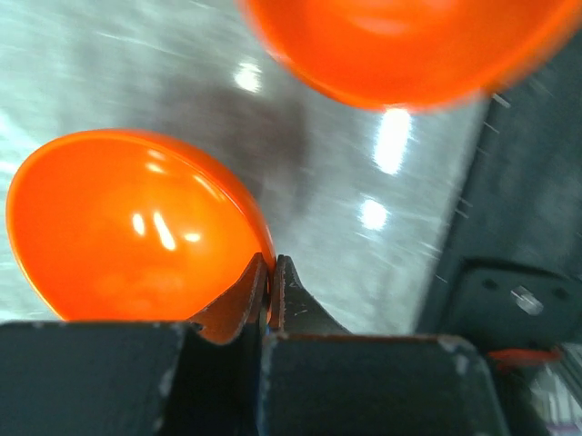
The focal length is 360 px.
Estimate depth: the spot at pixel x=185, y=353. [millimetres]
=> It's about 39 mm away.
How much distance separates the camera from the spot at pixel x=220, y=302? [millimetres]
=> 93 mm or so.
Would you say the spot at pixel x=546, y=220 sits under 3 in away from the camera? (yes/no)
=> No.
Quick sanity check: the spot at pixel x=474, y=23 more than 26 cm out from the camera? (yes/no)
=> No.
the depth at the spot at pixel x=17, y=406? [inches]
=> Its depth is about 1.2 in.
